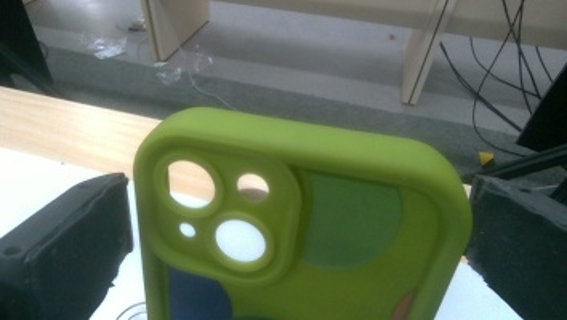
> For this photo, is the lime-green phone case at (308, 234) or the spot at pixel (383, 32) closer to the camera?
The lime-green phone case at (308, 234) is nearer.
> Which of these two is further from the camera: the spot at pixel (152, 18), the spot at pixel (209, 26)?
The spot at pixel (209, 26), by depth.
> Could you work out the distance between the lime-green phone case at (308, 234) and the spot at pixel (209, 26) (m)?
I get 2.10 m.
> Out of the spot at pixel (225, 47) and the spot at pixel (410, 106), which one is the farther away?
Probably the spot at pixel (225, 47).
> Give me the range from the camera to the spot at pixel (289, 72). [m]
The camera is 1.66 m from the spot at pixel (289, 72).
> Work out how far the spot at pixel (152, 18) is from the spot at pixel (410, 106). [m]
Looks like 1.20 m.
> how far away is the spot at pixel (535, 71) from the camera in this shot
[m]
1.71 m.
